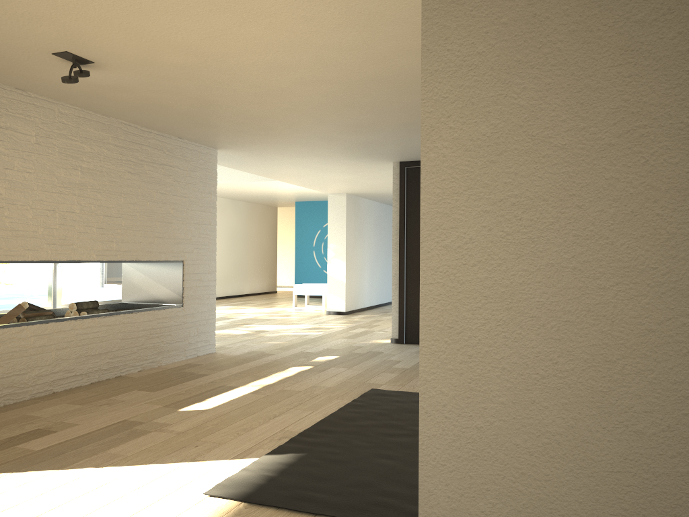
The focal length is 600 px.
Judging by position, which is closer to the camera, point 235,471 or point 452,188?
point 452,188

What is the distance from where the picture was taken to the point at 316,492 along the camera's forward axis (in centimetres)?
230

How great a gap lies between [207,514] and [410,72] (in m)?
2.43

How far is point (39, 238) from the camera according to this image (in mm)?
3863

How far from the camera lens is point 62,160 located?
159 inches

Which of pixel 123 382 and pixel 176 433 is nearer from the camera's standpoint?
pixel 176 433

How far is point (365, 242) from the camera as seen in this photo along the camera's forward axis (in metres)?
10.4

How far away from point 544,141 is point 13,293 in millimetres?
8846

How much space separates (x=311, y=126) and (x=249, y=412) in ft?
7.57

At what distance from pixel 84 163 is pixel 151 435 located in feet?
7.00

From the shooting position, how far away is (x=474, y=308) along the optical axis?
128cm

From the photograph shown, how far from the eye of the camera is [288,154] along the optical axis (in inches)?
236

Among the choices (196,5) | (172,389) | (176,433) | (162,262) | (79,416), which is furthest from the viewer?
(162,262)

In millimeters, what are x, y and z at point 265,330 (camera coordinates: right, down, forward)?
(-995, 998, 7506)

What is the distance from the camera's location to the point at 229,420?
132 inches

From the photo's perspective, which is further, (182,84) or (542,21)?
(182,84)

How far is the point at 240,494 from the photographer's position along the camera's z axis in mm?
2272

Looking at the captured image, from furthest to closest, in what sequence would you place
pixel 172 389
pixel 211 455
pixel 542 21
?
pixel 172 389
pixel 211 455
pixel 542 21

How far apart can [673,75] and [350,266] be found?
8.62 meters

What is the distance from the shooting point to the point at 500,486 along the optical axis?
4.10 ft

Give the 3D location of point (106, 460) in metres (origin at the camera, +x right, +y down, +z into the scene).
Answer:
(-1.07, 0.94, 2.67)

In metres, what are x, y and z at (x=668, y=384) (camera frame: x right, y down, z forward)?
(0.62, 0.25, 1.14)

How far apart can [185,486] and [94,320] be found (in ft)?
7.51
